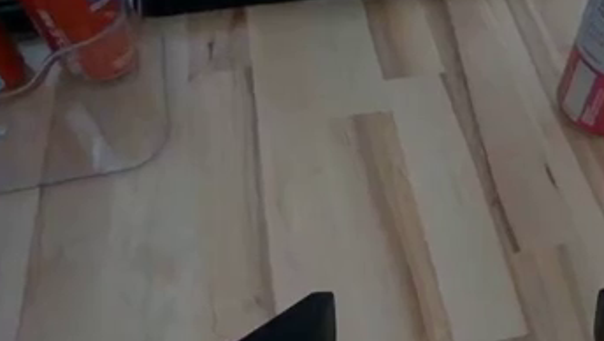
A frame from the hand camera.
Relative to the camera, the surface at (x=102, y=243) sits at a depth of 36 cm.
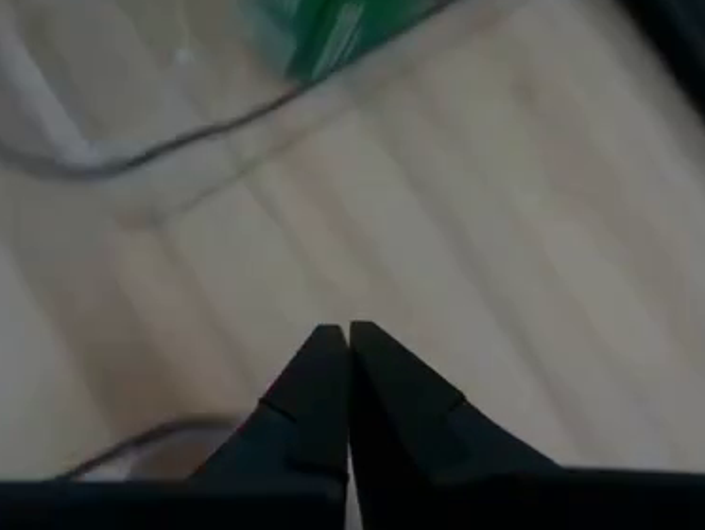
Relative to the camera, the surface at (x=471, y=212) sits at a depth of 25 cm.
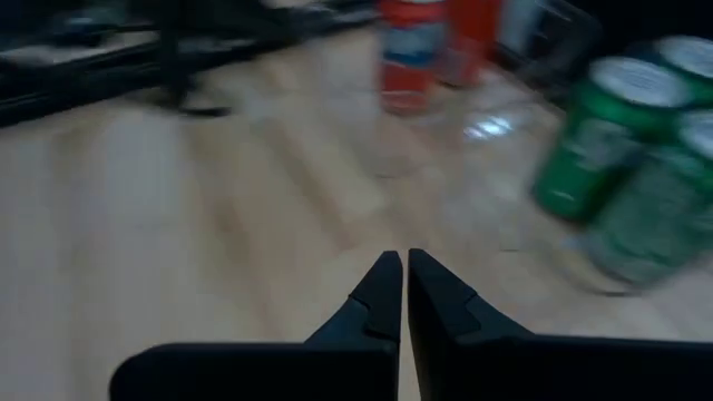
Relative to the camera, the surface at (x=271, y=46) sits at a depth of 50 cm.
